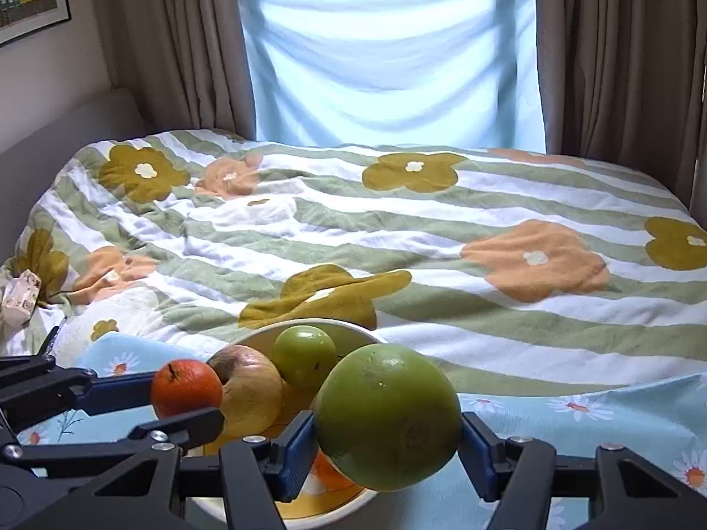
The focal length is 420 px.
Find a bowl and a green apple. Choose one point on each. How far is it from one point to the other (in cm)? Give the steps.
Bowl: pixel (322, 501), depth ~ 27.9 cm
Green apple: pixel (387, 412), depth ~ 11.7 cm
Difference across the image ~ 11.3 cm
Depth difference = 27.9 - 11.7 = 16.2 cm
Distance = sqrt(difference across the image**2 + depth difference**2) = sqrt(11.3**2 + 16.2**2) = 19.8 cm
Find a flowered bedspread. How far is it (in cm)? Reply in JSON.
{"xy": [540, 275], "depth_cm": 71.9}
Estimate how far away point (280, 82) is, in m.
1.44
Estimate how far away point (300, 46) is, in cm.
132.0
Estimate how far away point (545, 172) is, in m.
1.02
